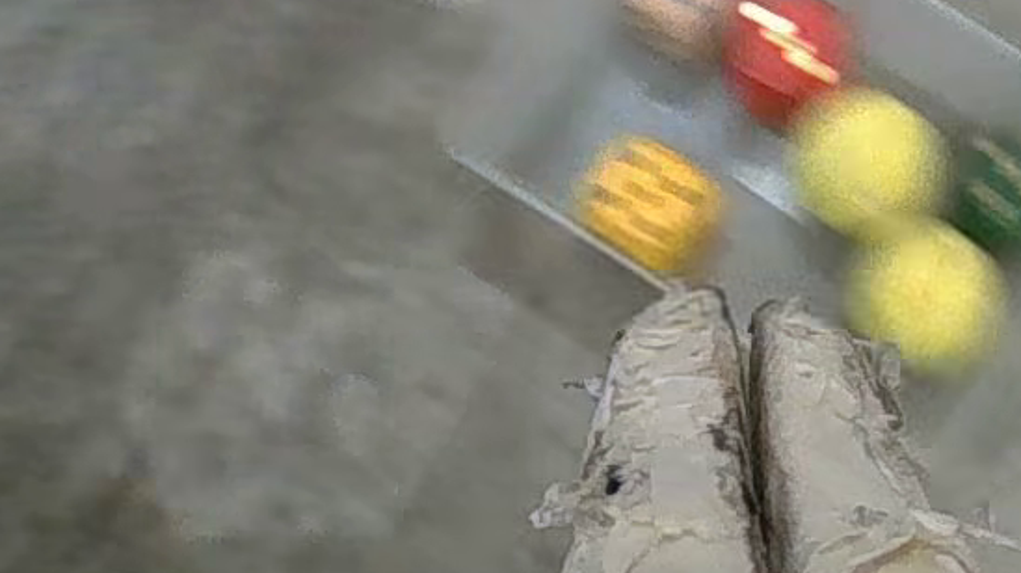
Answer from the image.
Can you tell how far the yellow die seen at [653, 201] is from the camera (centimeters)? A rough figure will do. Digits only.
54
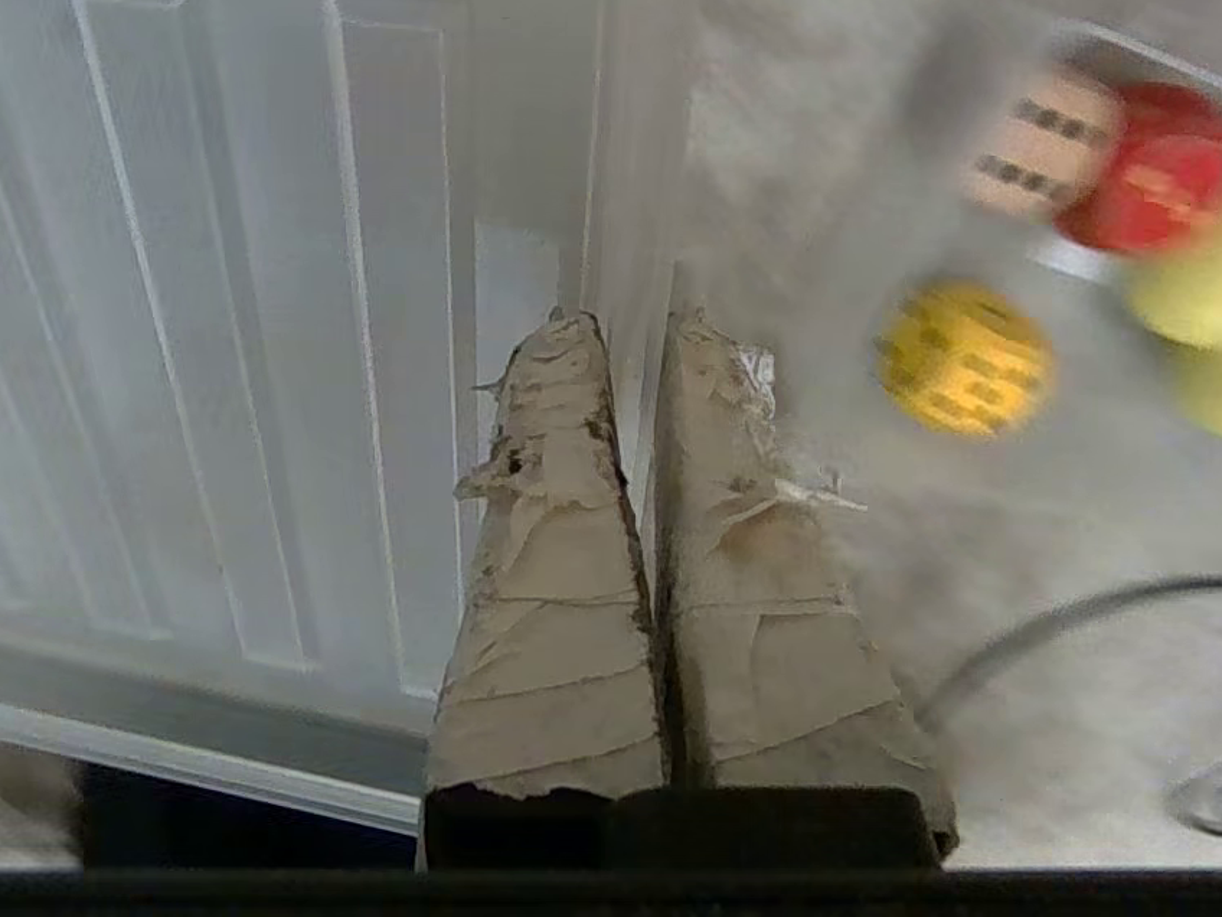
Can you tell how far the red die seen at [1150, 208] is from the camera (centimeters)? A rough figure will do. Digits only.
33
